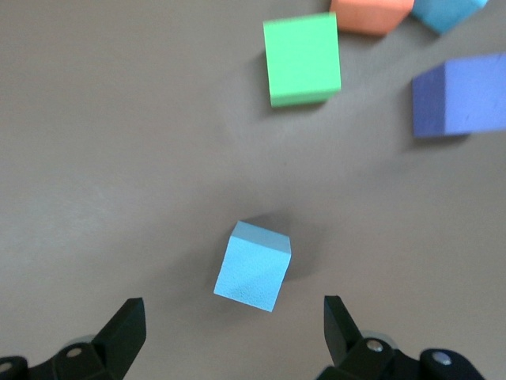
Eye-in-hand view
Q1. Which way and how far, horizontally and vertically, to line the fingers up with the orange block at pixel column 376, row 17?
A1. 12.1 cm right and 20.1 cm up, roughly.

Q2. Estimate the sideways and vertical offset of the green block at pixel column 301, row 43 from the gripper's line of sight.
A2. Shift it 5.1 cm right and 17.2 cm up.

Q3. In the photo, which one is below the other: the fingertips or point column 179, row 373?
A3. In the photo, point column 179, row 373 is below the fingertips.

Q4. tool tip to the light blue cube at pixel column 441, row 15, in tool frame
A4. The move is 18.3 cm right, 20.6 cm up and 13.8 cm forward.

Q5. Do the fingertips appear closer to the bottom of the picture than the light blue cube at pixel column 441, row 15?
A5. Yes.

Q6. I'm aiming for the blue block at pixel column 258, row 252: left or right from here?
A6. Going by the photo, right.

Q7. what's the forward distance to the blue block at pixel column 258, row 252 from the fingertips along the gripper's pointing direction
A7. The blue block at pixel column 258, row 252 is 11.1 cm ahead.

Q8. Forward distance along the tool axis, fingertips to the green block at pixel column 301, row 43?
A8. 11.2 cm from the fingertips.

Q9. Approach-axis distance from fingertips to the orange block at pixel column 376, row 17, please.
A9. 13.2 cm from the fingertips.

